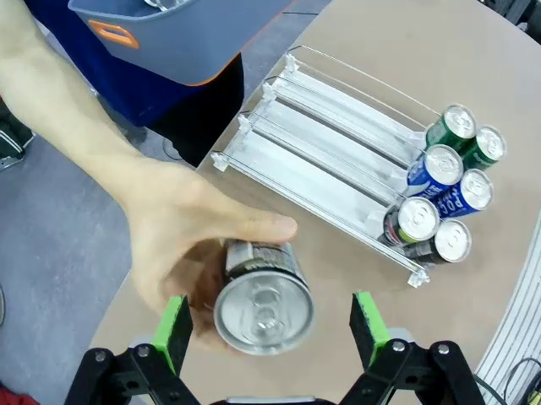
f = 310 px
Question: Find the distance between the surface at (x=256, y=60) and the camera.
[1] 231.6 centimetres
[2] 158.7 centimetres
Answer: 2

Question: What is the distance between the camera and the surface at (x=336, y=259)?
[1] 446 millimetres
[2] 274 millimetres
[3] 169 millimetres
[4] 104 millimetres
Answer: 1

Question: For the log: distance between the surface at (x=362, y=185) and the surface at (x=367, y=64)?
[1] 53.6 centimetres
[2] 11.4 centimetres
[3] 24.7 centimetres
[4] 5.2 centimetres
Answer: 3

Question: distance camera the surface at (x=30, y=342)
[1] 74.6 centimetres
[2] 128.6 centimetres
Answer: 2

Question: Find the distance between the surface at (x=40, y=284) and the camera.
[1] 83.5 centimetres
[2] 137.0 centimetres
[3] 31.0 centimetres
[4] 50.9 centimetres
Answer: 2

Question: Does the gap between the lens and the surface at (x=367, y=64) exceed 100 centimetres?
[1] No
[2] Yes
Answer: 1

